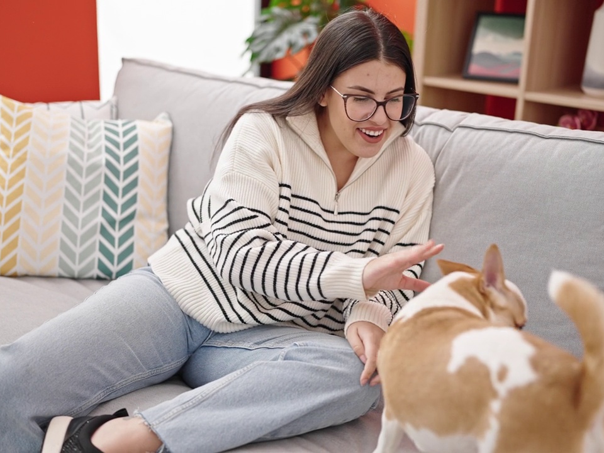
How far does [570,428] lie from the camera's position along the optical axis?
697 millimetres

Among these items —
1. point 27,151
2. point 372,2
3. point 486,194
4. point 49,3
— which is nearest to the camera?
point 486,194

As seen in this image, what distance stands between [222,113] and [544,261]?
958mm

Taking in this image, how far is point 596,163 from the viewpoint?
137cm

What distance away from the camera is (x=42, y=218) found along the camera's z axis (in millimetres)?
1844

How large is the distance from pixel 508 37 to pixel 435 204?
1.18 m

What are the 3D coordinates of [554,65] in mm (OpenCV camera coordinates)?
(851, -542, 2387)

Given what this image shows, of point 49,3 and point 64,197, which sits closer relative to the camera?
point 64,197

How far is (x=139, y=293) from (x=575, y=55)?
181 centimetres

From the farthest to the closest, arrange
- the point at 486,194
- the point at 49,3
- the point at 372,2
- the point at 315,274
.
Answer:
the point at 372,2, the point at 49,3, the point at 486,194, the point at 315,274

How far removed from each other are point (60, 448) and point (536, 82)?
1.84m

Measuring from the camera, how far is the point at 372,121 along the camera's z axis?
4.44 feet

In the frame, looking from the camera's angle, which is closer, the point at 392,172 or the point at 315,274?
the point at 315,274

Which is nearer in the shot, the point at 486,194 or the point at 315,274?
the point at 315,274

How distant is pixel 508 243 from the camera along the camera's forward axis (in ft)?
4.64

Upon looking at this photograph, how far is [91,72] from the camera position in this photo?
2487 mm

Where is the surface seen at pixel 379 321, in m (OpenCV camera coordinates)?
(0.15, 0.18, 1.35)

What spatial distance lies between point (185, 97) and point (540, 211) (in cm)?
109

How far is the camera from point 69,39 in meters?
2.39

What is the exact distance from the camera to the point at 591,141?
55.7 inches

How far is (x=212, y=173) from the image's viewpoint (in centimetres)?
188

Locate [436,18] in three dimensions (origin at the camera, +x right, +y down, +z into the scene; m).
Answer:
(0.48, -0.74, 2.54)

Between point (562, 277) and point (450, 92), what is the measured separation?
2.09 metres
